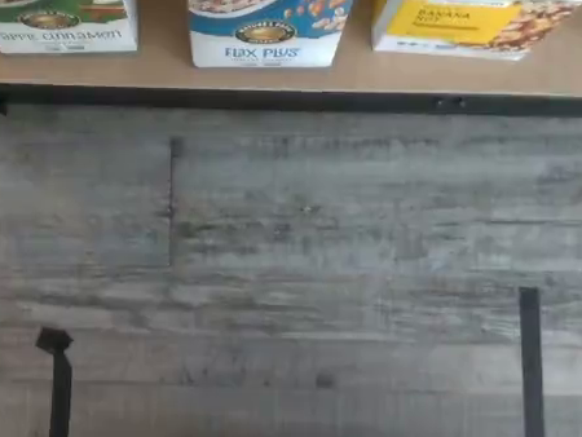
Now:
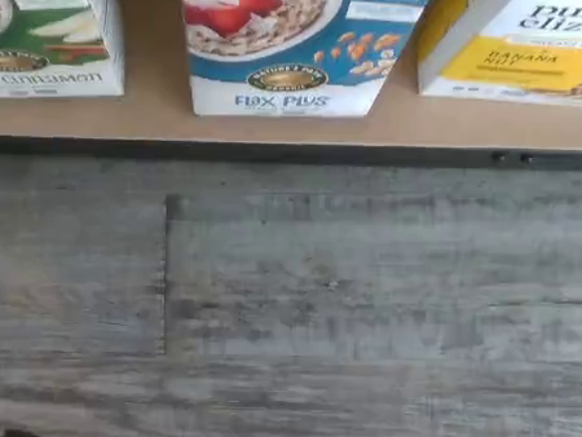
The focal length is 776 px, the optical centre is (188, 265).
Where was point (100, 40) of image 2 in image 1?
[121, 2]
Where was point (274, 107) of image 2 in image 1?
[256, 59]
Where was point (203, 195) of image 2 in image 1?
[201, 137]
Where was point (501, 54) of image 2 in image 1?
[427, 13]
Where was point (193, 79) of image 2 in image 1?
[192, 34]
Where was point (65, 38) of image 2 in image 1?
[94, 0]
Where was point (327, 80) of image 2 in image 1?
[296, 34]
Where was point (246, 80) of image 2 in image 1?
[233, 34]
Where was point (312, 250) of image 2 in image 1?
[290, 181]
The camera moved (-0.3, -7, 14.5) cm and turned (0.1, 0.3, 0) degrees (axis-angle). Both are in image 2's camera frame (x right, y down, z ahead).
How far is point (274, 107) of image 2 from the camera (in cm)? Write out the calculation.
In image 1: (256, 59)
Lens distortion: small
Corrected for the turn = (256, 59) rotated by (-0.1, -0.3, 0) degrees = (252, 61)
Disparity in y = 61 - 107 = -46 px
Pixels from centre = 61 - 265 = -204 px
Depth = (focal length * move down - pixels from centre * move ahead) / disparity = (776 * (-7) - (-204) * 14.5) / (-46) = (-5432 - (-2958)) / (-46) = -2474 / (-46) = 53.8 cm
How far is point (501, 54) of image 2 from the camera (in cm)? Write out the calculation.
In image 1: (427, 13)
Lens distortion: small
Corrected for the turn = (427, 13) rotated by (-0.1, -0.3, 0) degrees = (422, 15)
Disparity in x = 422 - 501 = -79 px
Pixels from centre = 422 - 188 = 234 px
Depth = (focal length * move right - pixels from centre * move ahead) / disparity = (776 * (-0.3) - 234 * 14.5) / (-79) = (-232.8 - 3393) / (-79) = -3625.8 / (-79) = 45.9 cm
